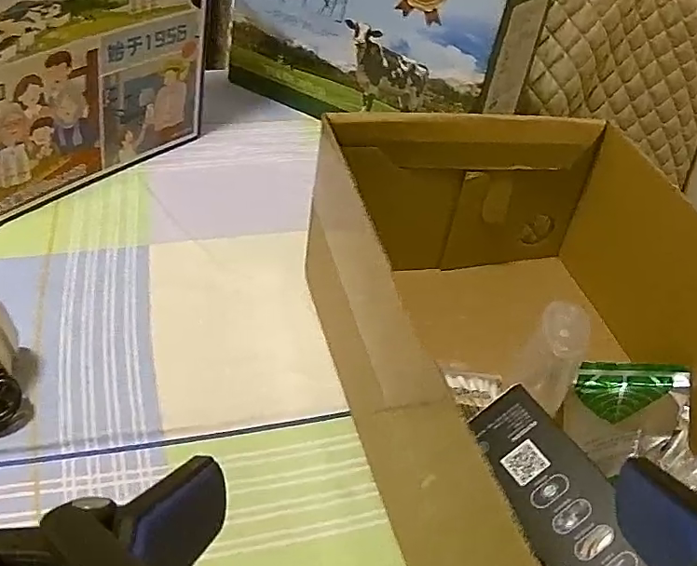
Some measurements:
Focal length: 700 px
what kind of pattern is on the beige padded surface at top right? quilted diamond stitching
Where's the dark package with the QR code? It's inside the open brown cardboard box.
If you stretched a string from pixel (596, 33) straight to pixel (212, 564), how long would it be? About 715 mm.
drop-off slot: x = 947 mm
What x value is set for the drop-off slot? The drop-off slot is set to x = 947 mm.
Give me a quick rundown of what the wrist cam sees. An open brown cardboard box sits on a pastel checked cloth, holding a clear plastic container, a dark box with a QR code and a green-and-clear packet. Two printed cartons stand behind it, one showing a cow and the other showing cartoon people. Dark gripper fingers with blue pads poke in at the bottom of the frame.
